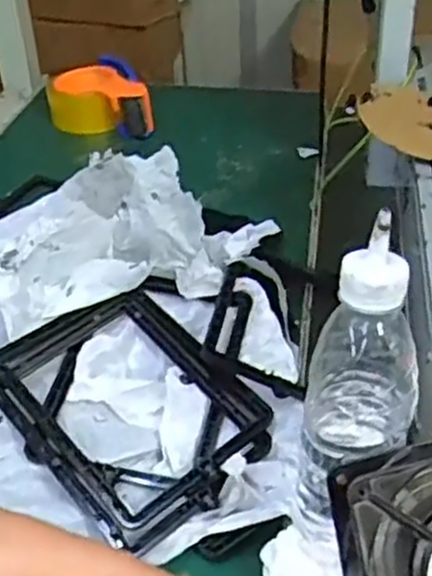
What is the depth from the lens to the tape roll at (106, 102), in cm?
94.5
